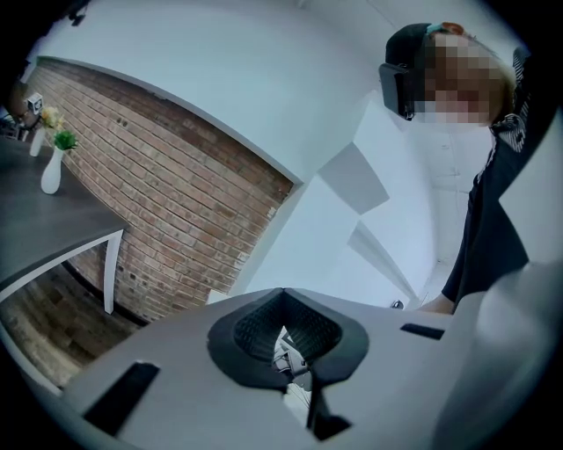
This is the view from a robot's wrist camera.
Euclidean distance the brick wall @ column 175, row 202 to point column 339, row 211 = 80.3 cm
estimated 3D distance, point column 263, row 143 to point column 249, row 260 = 56.3 cm
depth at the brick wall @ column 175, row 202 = 51.7 cm
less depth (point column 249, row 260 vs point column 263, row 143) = point column 263, row 143
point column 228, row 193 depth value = 60.7 cm
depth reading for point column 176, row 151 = 47.0 cm
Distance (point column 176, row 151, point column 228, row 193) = 32.6 cm
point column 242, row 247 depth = 67.5 cm
